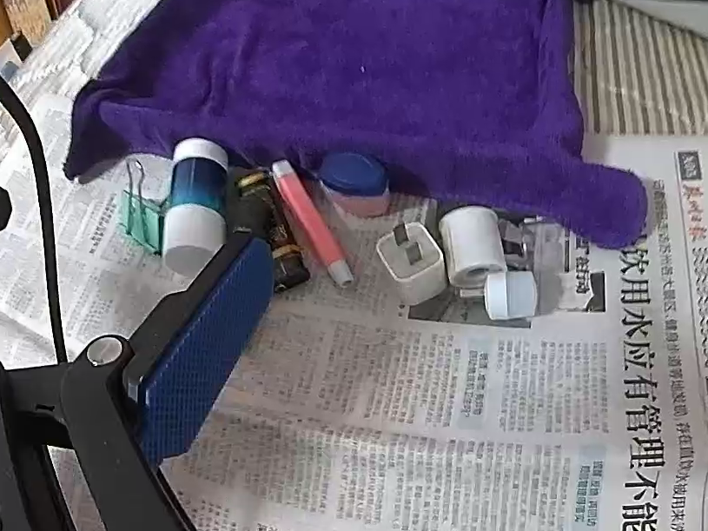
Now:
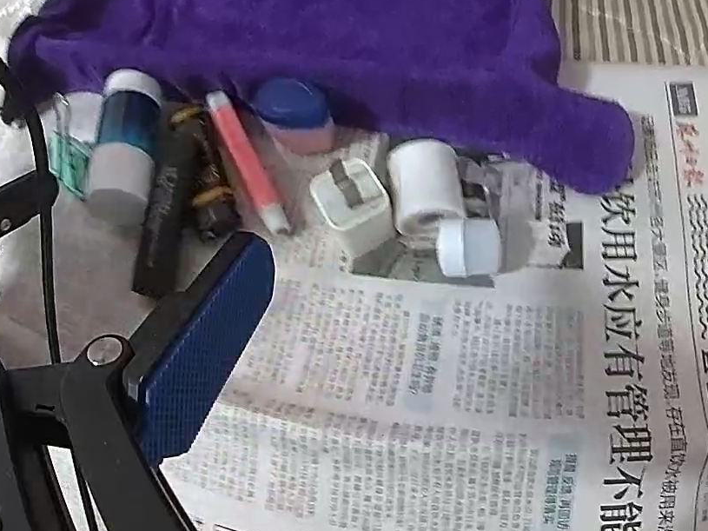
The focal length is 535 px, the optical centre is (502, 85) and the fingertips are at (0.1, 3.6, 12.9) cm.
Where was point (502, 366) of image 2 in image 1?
[539, 392]
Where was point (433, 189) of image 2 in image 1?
[480, 247]
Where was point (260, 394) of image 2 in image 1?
[332, 420]
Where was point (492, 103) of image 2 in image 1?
[526, 175]
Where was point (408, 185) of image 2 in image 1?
[459, 244]
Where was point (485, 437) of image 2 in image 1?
[526, 449]
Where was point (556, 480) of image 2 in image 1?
[585, 483]
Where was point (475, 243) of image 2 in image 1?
[516, 292]
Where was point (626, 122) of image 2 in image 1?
[640, 189]
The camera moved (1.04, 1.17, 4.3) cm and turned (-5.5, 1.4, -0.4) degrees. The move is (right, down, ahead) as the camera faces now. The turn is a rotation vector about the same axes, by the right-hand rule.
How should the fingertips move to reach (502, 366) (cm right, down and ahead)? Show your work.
In image 1: (539, 392)
Lens distortion: too large to triangulate
Depth ≈ 17.9 cm
Right of the camera ≈ 0.0 cm
Down from the camera ≈ 10.4 cm
From the fingertips = (right, down, depth) - fingertips = (0.0, 10.4, 17.9) - (0.1, 3.6, 12.9) = (-0.1, 6.8, 5.0) cm
If I closed now, would that point be between the fingertips? no
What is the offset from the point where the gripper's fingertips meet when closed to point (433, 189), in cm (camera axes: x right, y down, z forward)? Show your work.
In image 1: (480, 247)
Lens distortion: small
With the camera's turn undone = (480, 247) rotated by (5.5, -1.4, 0.4) degrees = (467, 192)
Disparity in x = 467 - 433 = 34 px
Pixels from centre = 467 - 502 = -35 px
Depth = (focal length × move right - pixels from centre × move ahead) / disparity = (535 × 1.04 - (-35) × 4.3) / 34 = (556.4 - (-150.5)) / 34 = 706.9 / 34 = 20.8 cm
Right of the camera = (x - centre x) × depth / focal length = (433 - 502) × 20.8 / 535 = -2.7 cm
Down from the camera = (y - centre y) × depth / focal length = (189 - 85) × 20.8 / 535 = 4.0 cm
From the fingertips = (right, down, depth) - fingertips = (-2.7, 4.0, 20.8) - (0.1, 3.6, 12.9) = (-2.8, 0.4, 7.9) cm
If I closed now, would that point be between the fingertips? no
